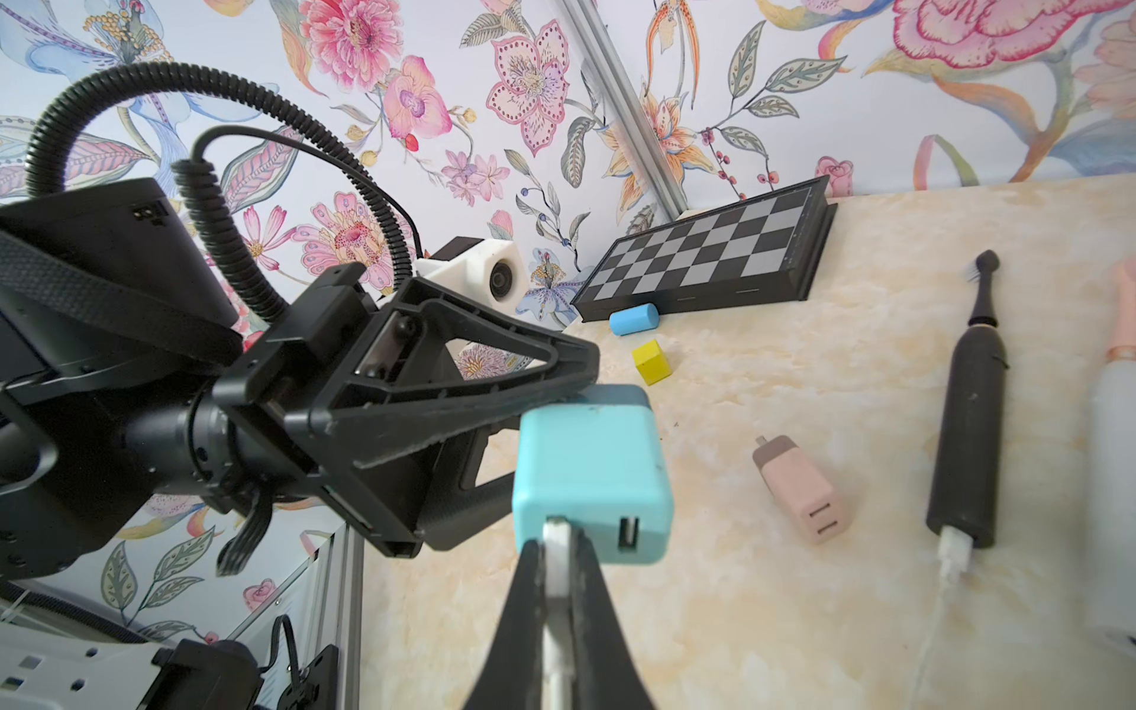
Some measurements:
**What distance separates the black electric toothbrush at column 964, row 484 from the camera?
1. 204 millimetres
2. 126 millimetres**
1. 204 millimetres

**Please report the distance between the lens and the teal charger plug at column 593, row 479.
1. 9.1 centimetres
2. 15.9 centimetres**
1. 9.1 centimetres

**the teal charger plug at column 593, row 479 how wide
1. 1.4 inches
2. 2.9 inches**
1. 1.4 inches

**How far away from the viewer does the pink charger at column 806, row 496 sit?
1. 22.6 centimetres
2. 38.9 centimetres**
1. 22.6 centimetres

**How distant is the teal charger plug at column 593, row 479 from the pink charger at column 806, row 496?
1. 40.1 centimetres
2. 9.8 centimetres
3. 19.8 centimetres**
3. 19.8 centimetres

